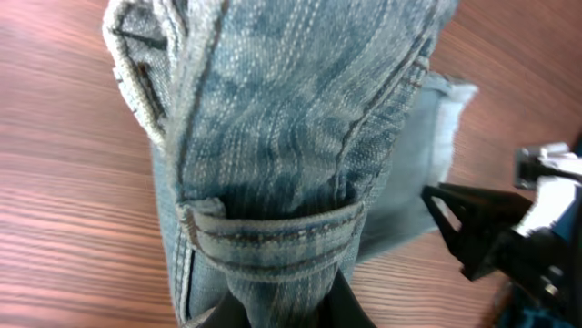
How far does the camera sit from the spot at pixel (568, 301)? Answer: 8.8 inches
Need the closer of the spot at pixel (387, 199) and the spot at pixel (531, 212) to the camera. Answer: the spot at pixel (531, 212)
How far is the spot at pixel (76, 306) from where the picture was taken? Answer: 10.6 inches
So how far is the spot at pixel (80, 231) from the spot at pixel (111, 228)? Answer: 0.9 inches
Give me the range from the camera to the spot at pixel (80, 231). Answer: 10.0 inches
